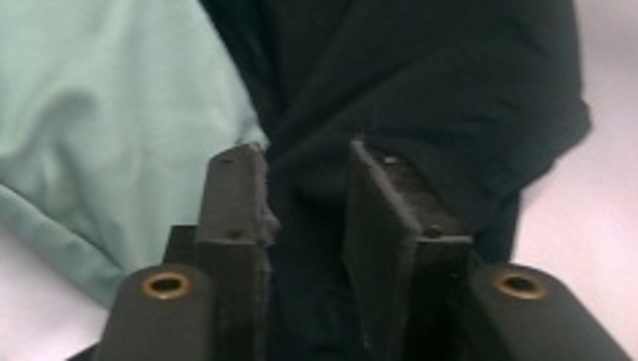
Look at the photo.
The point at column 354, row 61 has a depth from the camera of 16.8cm.
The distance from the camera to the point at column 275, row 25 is 18.4cm.
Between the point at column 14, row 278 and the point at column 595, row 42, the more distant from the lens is the point at column 595, row 42.
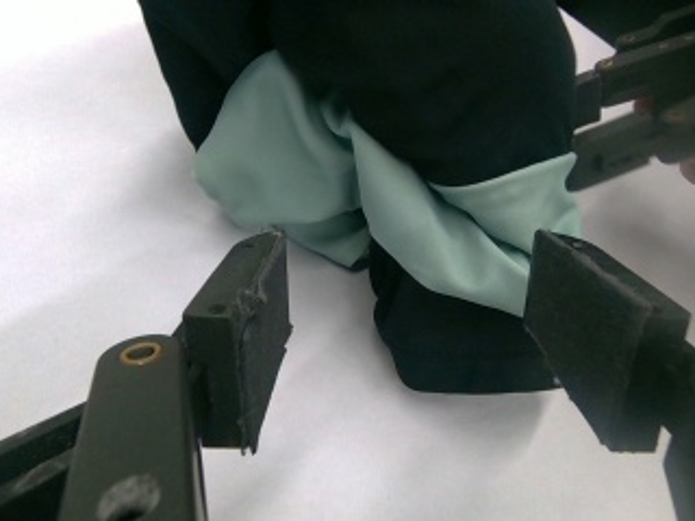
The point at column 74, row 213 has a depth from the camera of 16.5cm.
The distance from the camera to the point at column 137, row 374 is 6.3cm.
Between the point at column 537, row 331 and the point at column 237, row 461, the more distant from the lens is the point at column 237, row 461.
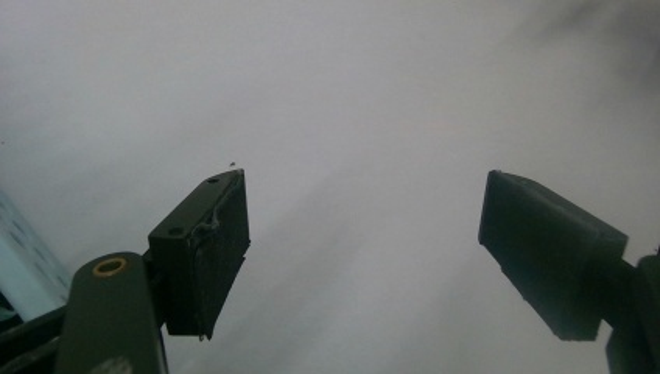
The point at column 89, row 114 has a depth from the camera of 18.7cm.
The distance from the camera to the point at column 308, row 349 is 14.7cm.
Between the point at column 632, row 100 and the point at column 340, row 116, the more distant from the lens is the point at column 632, row 100.
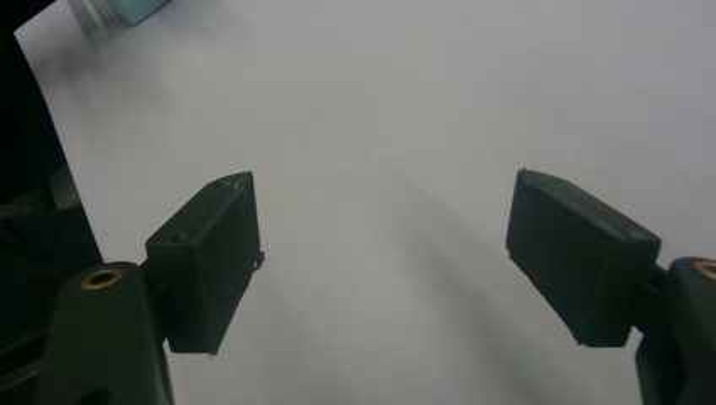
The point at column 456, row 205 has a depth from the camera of 16.8cm.
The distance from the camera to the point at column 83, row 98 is 32.9cm.
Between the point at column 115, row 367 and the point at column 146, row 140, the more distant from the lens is the point at column 146, row 140.
